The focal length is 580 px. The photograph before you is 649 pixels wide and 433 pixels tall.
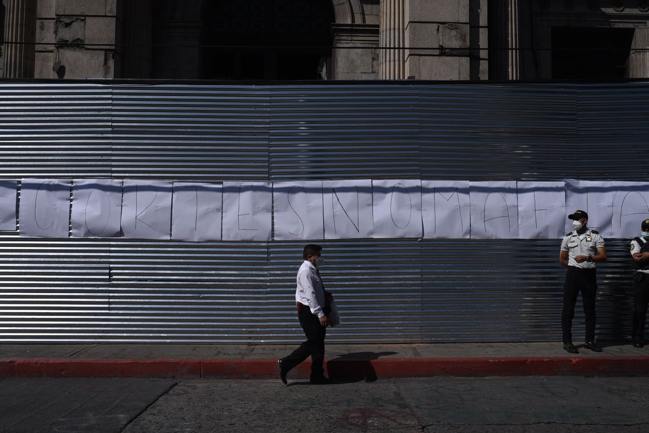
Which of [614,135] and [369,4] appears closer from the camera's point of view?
[614,135]

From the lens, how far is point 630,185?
340 inches

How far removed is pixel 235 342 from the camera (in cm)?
824

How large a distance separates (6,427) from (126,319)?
11.1 ft

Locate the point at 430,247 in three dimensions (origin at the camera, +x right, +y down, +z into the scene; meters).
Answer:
(1.56, 0.45, 8.47)

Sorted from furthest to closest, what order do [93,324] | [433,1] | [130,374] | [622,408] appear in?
[433,1] → [93,324] → [130,374] → [622,408]

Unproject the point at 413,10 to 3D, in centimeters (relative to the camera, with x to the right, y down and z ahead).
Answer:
(184, -424, 1192)

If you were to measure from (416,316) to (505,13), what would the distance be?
7851mm

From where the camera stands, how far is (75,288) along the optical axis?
8289mm

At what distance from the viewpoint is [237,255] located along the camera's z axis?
8.39 meters

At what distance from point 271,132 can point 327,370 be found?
3542 mm

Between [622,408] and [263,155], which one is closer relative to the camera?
[622,408]

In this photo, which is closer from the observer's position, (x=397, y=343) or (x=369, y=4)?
(x=397, y=343)

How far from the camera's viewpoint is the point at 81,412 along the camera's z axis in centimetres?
541

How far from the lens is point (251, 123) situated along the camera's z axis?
859cm

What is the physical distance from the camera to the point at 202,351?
7785 millimetres

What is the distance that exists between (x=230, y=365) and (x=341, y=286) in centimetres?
207

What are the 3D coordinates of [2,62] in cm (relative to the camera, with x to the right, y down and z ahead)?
(-690, -330, 1242)

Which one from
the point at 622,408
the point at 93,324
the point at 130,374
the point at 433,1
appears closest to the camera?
the point at 622,408

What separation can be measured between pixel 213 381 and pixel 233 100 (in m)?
4.05

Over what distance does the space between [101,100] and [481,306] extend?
6.34 m

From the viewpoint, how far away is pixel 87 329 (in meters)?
8.25

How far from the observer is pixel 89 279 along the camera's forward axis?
8320mm
